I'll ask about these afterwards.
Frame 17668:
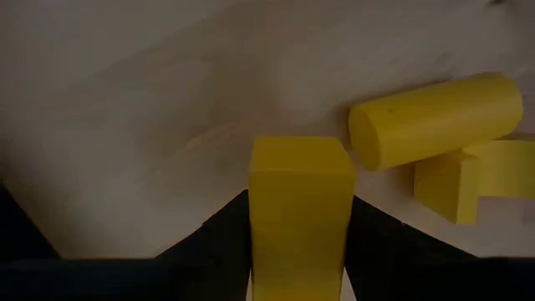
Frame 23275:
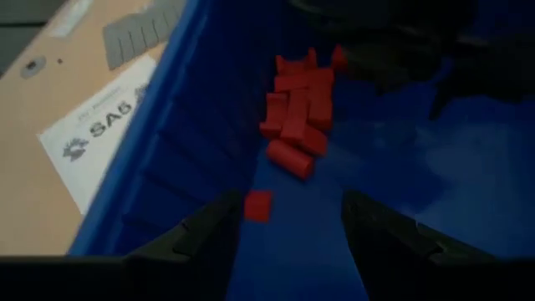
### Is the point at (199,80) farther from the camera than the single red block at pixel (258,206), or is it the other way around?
Of the point at (199,80) and the single red block at pixel (258,206), the one with the larger depth is the single red block at pixel (258,206).

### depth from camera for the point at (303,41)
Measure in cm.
The point at (303,41) is at a depth of 40.3 cm.

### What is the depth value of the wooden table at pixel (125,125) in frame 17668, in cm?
The depth at the wooden table at pixel (125,125) in frame 17668 is 12.2 cm.

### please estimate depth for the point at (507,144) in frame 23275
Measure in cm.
The point at (507,144) in frame 23275 appears at a camera distance of 30.7 cm.

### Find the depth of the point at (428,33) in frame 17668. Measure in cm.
The point at (428,33) in frame 17668 sits 12.6 cm from the camera.

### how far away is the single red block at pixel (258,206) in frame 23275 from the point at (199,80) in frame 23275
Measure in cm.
The straight-line distance between the point at (199,80) in frame 23275 and the single red block at pixel (258,206) in frame 23275 is 17.2 cm.

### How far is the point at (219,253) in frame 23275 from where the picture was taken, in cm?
The point at (219,253) in frame 23275 appears at a camera distance of 7.3 cm.

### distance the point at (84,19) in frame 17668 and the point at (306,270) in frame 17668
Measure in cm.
A straight line from the point at (84,19) in frame 17668 to the point at (306,270) in frame 17668 would be 12.9 cm long.

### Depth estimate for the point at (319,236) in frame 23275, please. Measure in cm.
The distance between the lens and the point at (319,236) in frame 23275 is 31.7 cm.

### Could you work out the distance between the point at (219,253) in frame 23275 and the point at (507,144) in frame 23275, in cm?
The distance from the point at (219,253) in frame 23275 to the point at (507,144) in frame 23275 is 37.2 cm.

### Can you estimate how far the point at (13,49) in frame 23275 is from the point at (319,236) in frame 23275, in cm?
In the real scene, the point at (319,236) in frame 23275 and the point at (13,49) in frame 23275 are separated by 352.8 cm, point to point.

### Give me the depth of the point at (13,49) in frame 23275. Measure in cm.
In camera coordinates, the point at (13,49) in frame 23275 has a depth of 255.5 cm.

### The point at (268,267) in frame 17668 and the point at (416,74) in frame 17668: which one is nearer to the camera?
The nearer to the camera, of the point at (268,267) in frame 17668 and the point at (416,74) in frame 17668, is the point at (268,267) in frame 17668.

